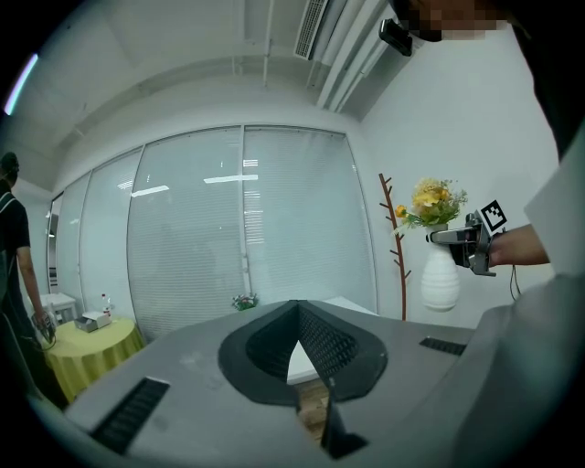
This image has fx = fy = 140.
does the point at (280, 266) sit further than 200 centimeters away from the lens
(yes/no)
No
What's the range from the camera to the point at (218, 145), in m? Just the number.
0.943
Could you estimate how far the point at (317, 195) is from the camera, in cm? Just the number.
105.5
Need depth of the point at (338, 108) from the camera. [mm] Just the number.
1135
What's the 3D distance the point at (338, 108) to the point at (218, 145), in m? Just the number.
1.273
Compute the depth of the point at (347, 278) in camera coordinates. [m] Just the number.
1.026
